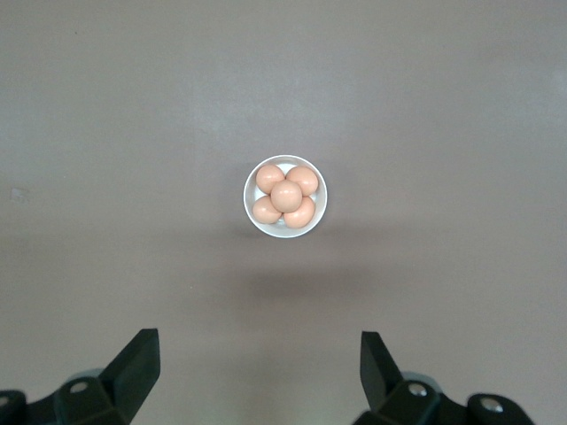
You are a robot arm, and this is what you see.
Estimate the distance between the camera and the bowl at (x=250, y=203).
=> 50.6 cm
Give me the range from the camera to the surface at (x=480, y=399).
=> 9.9 cm
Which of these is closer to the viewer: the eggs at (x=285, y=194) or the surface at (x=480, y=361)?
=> The eggs at (x=285, y=194)
